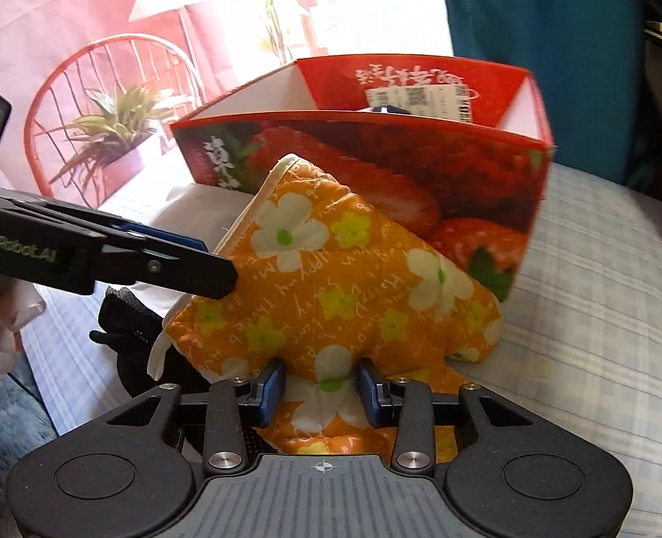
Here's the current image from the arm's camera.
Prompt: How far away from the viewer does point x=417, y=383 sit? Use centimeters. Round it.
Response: 9 centimeters.

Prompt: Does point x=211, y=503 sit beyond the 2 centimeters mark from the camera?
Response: Yep.

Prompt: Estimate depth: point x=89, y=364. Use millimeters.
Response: 237 millimeters.

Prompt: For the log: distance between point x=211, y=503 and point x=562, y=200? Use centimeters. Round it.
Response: 39 centimeters.

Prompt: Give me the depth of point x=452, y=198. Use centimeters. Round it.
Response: 18 centimeters.

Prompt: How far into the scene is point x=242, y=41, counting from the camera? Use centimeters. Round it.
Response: 62 centimeters.

